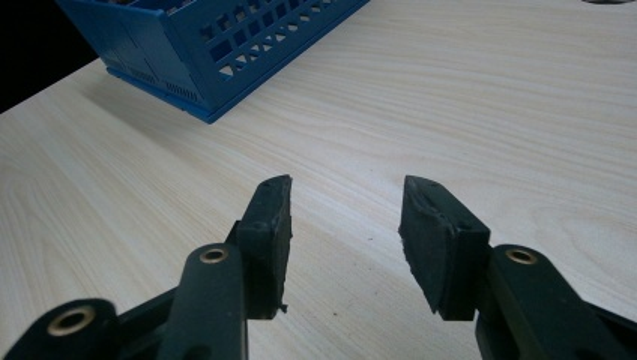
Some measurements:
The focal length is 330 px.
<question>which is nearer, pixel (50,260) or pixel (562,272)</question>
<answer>Pixel (562,272)</answer>
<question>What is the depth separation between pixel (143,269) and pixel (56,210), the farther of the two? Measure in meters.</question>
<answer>About 0.057 metres</answer>
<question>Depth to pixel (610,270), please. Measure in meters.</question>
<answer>About 0.142 metres</answer>
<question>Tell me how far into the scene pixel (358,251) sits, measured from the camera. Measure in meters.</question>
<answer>About 0.176 metres</answer>
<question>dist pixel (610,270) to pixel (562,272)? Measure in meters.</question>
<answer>About 0.018 metres</answer>
